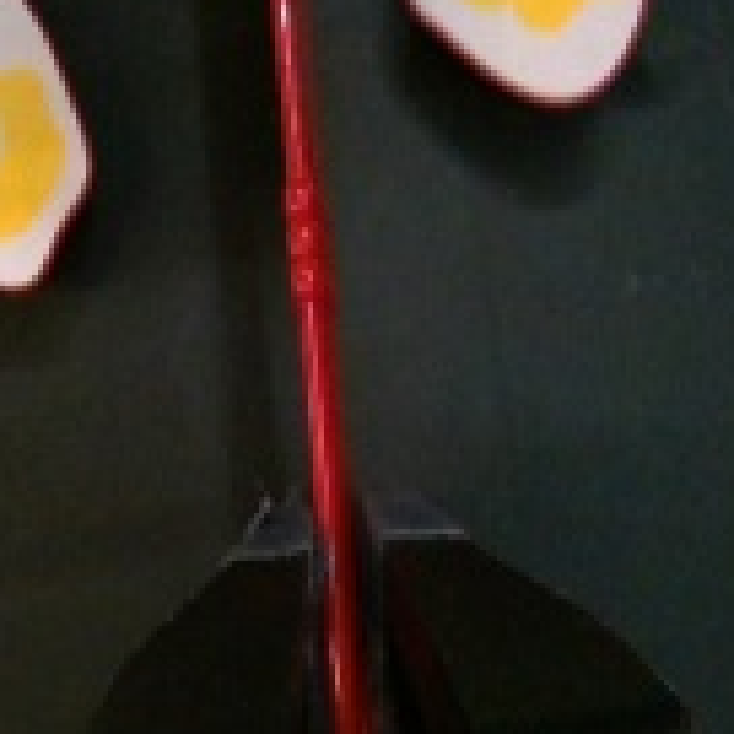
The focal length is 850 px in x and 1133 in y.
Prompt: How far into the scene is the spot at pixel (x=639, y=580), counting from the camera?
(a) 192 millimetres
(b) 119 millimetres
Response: a

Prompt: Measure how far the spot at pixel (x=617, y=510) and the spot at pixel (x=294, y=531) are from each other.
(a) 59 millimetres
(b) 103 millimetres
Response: b

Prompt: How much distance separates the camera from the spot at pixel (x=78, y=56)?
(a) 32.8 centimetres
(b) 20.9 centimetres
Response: b

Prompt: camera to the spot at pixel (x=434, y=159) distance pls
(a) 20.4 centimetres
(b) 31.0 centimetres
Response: a

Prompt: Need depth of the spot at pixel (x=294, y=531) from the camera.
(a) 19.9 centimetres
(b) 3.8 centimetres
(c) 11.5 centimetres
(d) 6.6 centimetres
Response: c

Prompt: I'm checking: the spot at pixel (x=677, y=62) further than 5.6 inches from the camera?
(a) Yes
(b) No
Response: a

